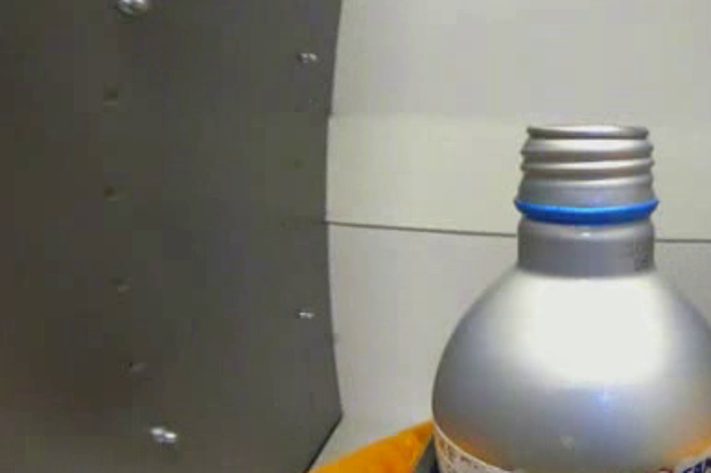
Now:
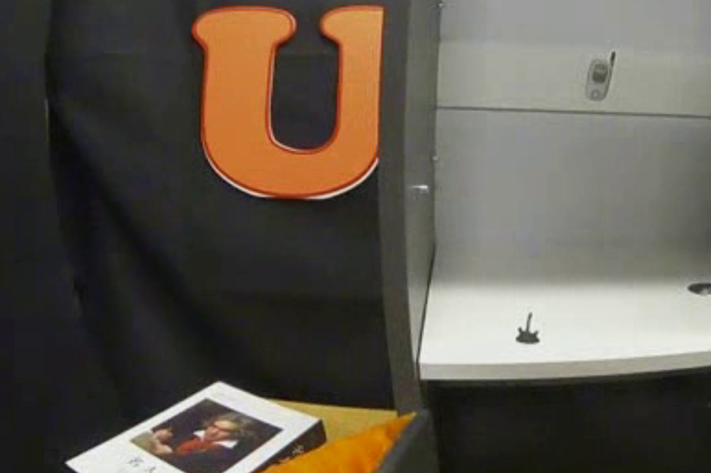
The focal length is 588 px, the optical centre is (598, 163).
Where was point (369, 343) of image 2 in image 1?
out of view
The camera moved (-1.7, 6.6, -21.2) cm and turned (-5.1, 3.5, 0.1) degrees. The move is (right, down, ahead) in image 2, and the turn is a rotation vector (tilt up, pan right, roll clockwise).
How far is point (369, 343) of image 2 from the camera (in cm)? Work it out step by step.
In image 1: out of view, so can't triangulate
Depth ≈ 67.6 cm
